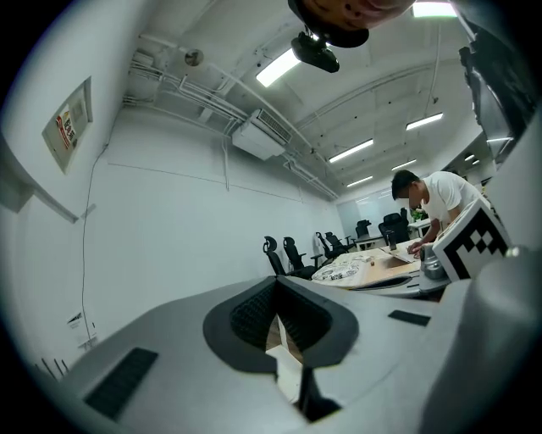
(1) Is the cushion near (347, 269) nearer the camera than the surface at (261, 130), or is it the reverse?
Solution: The cushion near (347, 269)
(2) Could you estimate how far the surface at (314, 243) is from the camera?
Solution: Around 3.46 m
(3) How distant is the surface at (340, 129) from the cushion near (347, 269)?
Solution: Around 3.44 m
(4) Does the surface at (304, 157) sit beyond the 3 m mark from the camera?
Solution: Yes
(5) Taking depth into account, what's the distance between the surface at (201, 144) and the surface at (261, 130)?
Solution: Around 0.93 m
